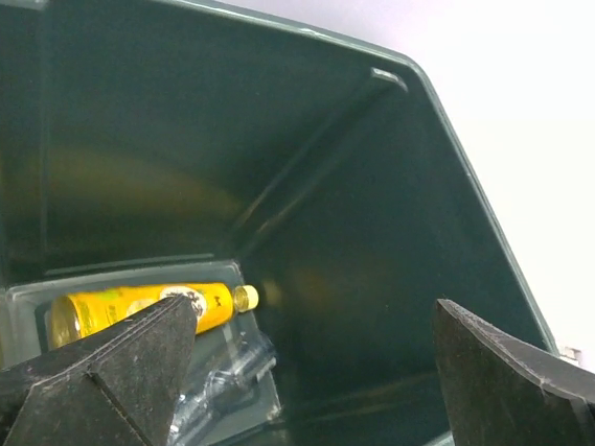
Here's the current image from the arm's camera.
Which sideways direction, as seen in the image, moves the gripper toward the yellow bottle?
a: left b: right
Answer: a: left
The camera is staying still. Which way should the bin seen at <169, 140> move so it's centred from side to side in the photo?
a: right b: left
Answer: a: right
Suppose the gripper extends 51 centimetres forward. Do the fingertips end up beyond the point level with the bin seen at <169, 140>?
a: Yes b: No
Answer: a: Yes
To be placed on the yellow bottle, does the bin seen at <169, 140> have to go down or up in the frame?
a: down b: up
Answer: a: down
